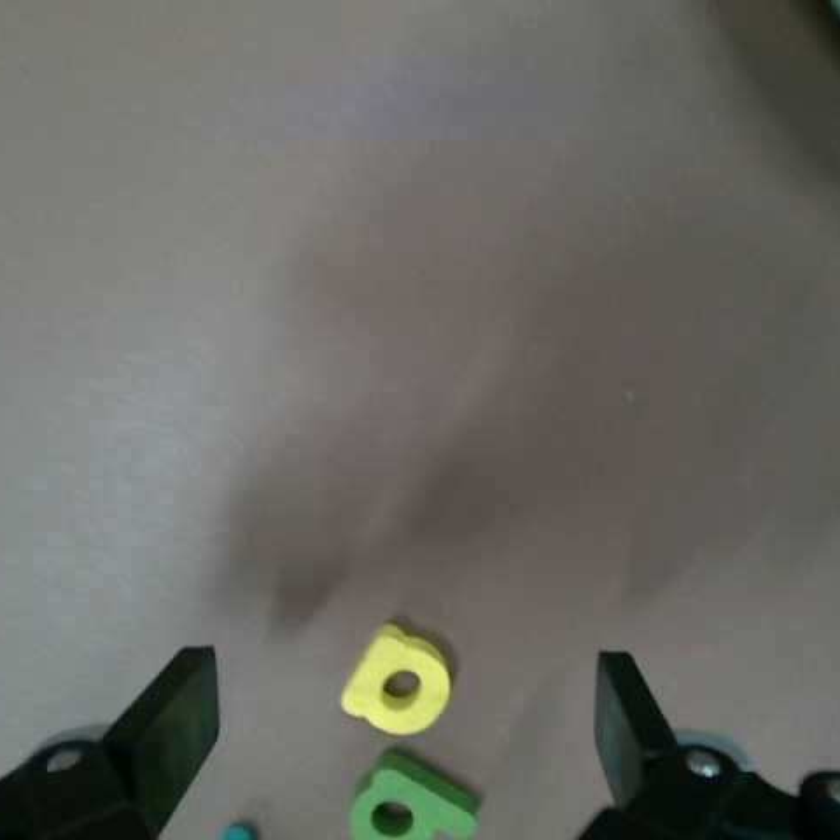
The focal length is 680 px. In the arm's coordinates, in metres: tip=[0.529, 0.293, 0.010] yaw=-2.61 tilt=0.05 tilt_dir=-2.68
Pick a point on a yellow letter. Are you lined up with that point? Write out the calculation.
Yellow letter: pixel (399, 679)
Spot straight below the gripper: (413, 646)
Offset right in the picture ~ -0.003 m
Offset up in the picture ~ -0.012 m
Picture right, in the arm's axes = (cos(yaw), sin(yaw)) = (cos(-2.61), sin(-2.61)) = (-0.862, -0.507)
Picture up, in the arm's axes = (-sin(yaw), cos(yaw)) = (0.507, -0.862)
Move = offset right * picture right + offset up * picture up = -0.003 * (-0.862, -0.507) + (-0.012) * (0.507, -0.862) = (-0.003, 0.012) m
Target = tip + move = (0.529, 0.293) + (-0.003, 0.012) = (0.526, 0.305) m
Length of the move = sqrt((-0.003)**2 + 0.012**2) = 0.012 m
Lined up (within 0.02 m)? 0.012 < 0.02, so yes
